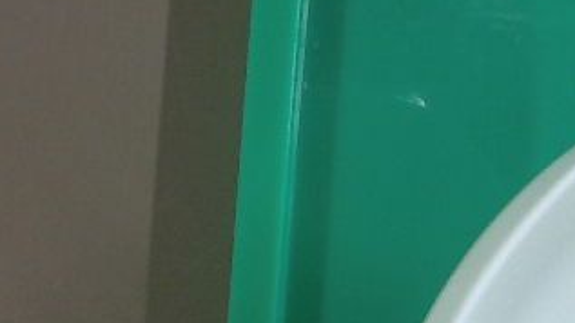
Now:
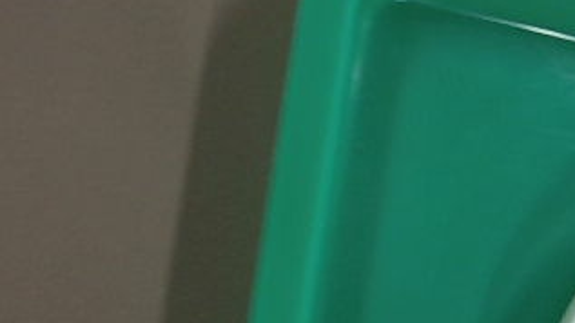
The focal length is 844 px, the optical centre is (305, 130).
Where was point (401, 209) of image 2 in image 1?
[361, 91]
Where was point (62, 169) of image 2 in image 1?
[59, 85]
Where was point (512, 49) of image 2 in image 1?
out of view
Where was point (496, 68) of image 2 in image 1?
out of view
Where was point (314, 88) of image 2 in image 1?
out of view
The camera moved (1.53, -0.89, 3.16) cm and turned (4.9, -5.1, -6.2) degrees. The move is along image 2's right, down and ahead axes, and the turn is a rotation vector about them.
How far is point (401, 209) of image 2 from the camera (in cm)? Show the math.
Same point in image 1: (361, 91)
Lens distortion: small
Corrected for the turn = (361, 91) rotated by (-4.9, 5.1, 6.2) degrees = (437, 174)
Disparity in x = 437 - 401 = 36 px
Pixels from centre = 437 - 305 = 132 px
Depth = (focal length × move right - pixels from centre × move ahead) / disparity = (844 × 1.53 - 132 × 3.16) / 36 = (1291.32 - 417.12) / 36 = 874.2 / 36 = 24.3 cm
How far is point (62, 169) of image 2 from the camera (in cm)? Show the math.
Same point in image 1: (59, 85)
Lens distortion: small
Corrected for the turn = (59, 85) rotated by (-4.9, 5.1, 6.2) degrees = (141, 136)
Disparity in x = 141 - 62 = 79 px
Pixels from centre = 141 - 305 = -164 px
Depth = (focal length × move right - pixels from centre × move ahead) / disparity = (844 × 1.53 - (-164) × 3.16) / 79 = (1291.32 - (-518.24)) / 79 = 1809.56 / 79 = 22.9 cm
